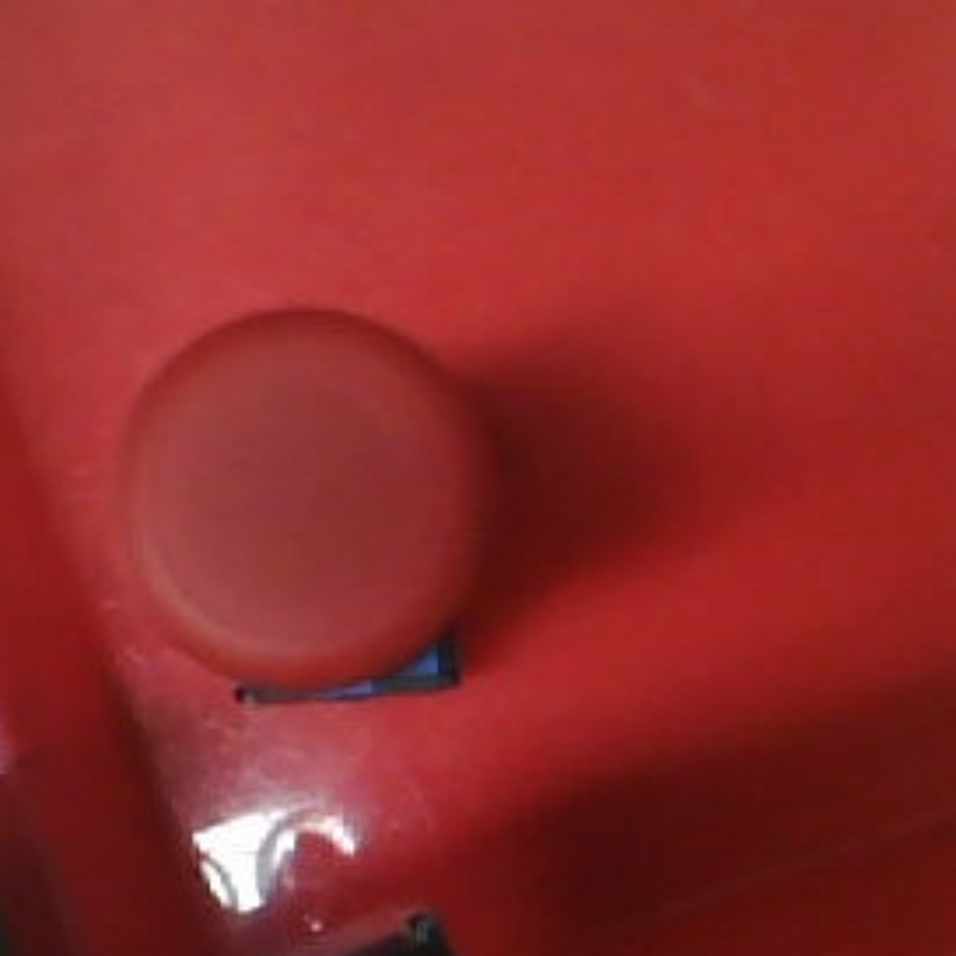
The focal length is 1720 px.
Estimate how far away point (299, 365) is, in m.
0.171
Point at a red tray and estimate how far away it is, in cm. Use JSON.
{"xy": [905, 264], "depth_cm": 23.9}
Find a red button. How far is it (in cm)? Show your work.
Position in the image: (306, 463)
Edge pixels: (306, 313), (306, 688)
Size in the image = 688 − 313 = 375 px
Actual size ≈ 3.7 cm
Depth = focal length × actual size / size in the image = 1720 × 3.7 / 375 = 17.0 cm
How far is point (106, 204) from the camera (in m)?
0.251
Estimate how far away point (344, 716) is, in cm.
24.2
